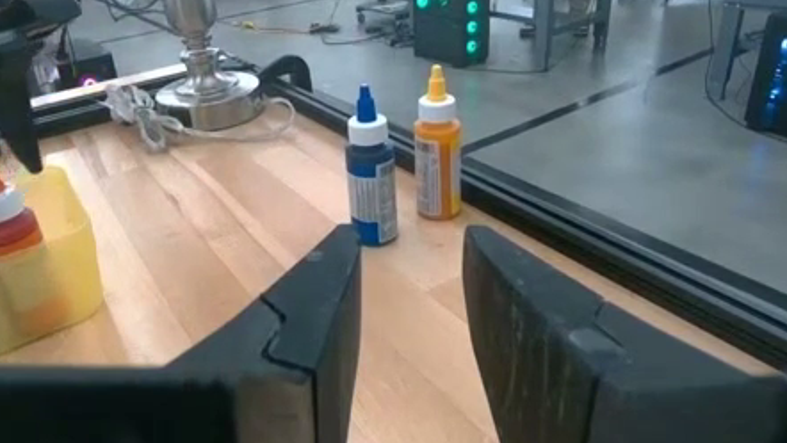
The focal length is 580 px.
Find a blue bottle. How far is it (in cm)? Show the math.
Pixel: (371, 159)
Endpoints: (366, 84), (374, 244)
Span in pixels = √((374 − 366)² + (244 − 84)²) = 160 px
Actual span ≈ 11.9 cm
Depth = focal length × actual span ÷ span in pixels = 580 × 11.9 ÷ 160 = 43.1 cm
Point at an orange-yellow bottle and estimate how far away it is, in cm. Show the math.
Pixel: (437, 125)
Endpoints: (438, 64), (438, 217)
Span in pixels = 217 − 64 = 153 px
Actual span ≈ 12.1 cm
Depth = focal length × actual span ÷ span in pixels = 580 × 12.1 ÷ 153 = 45.9 cm
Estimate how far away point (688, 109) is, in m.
3.186
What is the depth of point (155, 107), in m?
0.708
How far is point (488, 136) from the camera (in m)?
3.022
